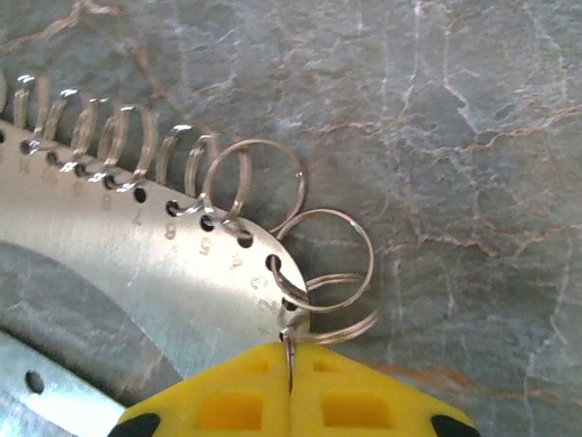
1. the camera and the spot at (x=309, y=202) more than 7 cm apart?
Yes.
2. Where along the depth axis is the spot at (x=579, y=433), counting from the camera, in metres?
~0.092 m.
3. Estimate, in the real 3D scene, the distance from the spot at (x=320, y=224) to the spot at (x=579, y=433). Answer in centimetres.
~6.9 cm.
